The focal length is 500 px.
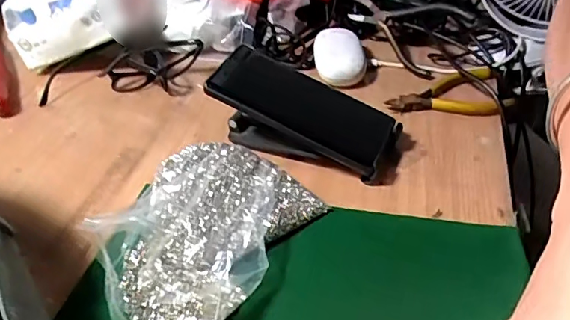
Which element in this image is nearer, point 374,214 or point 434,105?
point 374,214

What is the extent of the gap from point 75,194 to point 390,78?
1.139ft

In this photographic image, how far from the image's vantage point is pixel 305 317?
0.338 m

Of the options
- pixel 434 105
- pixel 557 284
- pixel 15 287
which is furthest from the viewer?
pixel 434 105

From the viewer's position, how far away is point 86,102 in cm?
57.3

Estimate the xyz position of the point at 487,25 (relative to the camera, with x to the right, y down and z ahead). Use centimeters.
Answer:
(23.1, -15.4, 57.7)

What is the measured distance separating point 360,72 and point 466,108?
0.381 ft

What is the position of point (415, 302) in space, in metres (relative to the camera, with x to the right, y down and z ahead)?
(0.087, 0.095, 0.337)

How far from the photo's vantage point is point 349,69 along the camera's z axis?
1.768ft

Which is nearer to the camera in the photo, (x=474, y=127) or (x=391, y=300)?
(x=391, y=300)

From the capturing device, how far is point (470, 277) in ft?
1.129

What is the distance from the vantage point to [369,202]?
16.49 inches

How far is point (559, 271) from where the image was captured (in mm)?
158

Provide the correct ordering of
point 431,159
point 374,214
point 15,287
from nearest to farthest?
1. point 15,287
2. point 374,214
3. point 431,159

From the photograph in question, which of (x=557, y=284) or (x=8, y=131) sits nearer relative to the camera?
(x=557, y=284)

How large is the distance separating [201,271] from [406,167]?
0.201 metres

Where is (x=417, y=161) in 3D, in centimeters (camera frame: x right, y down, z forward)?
(11.8, 0.2, 44.7)

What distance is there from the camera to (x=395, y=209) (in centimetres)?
40.4

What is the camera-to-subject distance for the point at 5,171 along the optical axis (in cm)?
48.7

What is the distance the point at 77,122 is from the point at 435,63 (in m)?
0.400

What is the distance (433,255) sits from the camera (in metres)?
0.365

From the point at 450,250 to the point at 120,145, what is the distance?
0.320 metres

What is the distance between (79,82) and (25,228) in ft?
0.786
